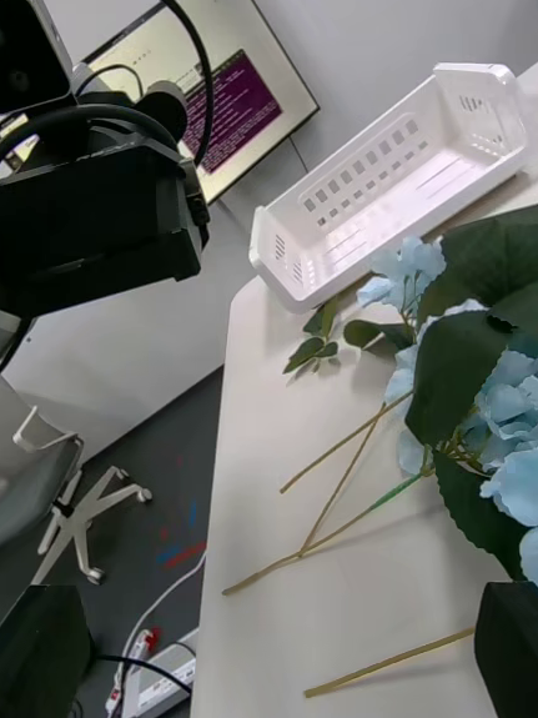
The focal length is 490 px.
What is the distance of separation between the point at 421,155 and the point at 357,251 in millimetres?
224

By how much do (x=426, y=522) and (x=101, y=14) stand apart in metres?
2.16

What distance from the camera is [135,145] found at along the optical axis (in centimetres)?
22.3

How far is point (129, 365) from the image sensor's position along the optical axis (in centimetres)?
269.0

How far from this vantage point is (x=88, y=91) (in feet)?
1.03

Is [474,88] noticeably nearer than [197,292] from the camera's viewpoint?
Yes

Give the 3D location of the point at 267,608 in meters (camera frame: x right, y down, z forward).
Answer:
(-0.001, 0.192, 0.378)

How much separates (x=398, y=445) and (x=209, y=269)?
6.976 ft

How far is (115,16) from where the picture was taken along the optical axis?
1.81 m

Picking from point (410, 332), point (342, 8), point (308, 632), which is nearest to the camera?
point (308, 632)

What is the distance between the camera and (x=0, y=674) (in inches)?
3.10

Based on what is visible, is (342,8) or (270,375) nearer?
(270,375)

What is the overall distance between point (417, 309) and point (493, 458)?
17.0 cm

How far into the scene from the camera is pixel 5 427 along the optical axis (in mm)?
2230

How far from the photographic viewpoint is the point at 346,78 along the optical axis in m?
2.00

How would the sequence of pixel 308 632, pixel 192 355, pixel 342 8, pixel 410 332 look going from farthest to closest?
pixel 192 355 → pixel 342 8 → pixel 410 332 → pixel 308 632

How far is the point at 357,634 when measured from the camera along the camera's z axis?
0.31 meters

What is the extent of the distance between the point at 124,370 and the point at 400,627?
255.9cm

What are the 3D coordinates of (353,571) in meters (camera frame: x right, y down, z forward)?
(0.061, 0.152, 0.351)

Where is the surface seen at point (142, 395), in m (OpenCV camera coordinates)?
(-0.716, 0.205, 2.792)

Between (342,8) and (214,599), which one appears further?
(342,8)

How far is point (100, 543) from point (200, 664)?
82.09 inches

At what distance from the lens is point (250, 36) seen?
1800mm
